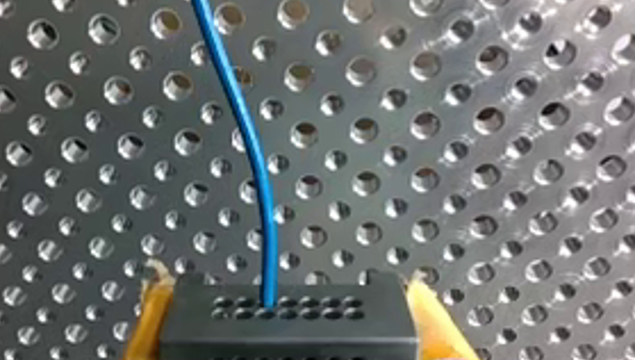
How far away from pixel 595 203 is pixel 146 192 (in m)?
0.157

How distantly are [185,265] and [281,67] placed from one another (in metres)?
0.086

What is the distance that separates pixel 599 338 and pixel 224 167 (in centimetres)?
15.8

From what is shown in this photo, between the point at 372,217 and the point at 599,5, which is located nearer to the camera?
the point at 599,5

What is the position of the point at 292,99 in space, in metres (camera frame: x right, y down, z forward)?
(-0.008, -0.026, 0.226)

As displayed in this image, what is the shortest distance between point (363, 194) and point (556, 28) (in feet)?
0.263

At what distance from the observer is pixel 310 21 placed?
0.214 meters

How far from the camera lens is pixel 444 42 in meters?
0.217

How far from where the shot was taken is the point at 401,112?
0.228 metres

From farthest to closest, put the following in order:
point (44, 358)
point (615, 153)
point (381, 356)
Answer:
point (44, 358) → point (615, 153) → point (381, 356)

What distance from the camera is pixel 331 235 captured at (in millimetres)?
250

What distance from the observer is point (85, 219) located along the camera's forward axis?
0.247 meters

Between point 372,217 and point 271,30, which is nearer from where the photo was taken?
point 271,30

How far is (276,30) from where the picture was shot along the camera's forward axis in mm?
215

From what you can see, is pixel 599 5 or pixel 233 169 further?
pixel 233 169

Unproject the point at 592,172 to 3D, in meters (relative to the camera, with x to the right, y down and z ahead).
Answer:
(0.092, -0.002, 0.237)

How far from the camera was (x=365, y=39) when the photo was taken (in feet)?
0.711

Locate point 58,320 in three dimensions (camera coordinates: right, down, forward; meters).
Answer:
(-0.105, 0.056, 0.269)

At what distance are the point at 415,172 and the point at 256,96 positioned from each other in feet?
0.198

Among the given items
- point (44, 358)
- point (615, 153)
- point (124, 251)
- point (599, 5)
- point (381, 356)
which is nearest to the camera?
point (381, 356)

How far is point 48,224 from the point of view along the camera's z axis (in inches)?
9.78

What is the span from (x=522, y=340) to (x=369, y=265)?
2.71 inches

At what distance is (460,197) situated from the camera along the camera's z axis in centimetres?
24.4
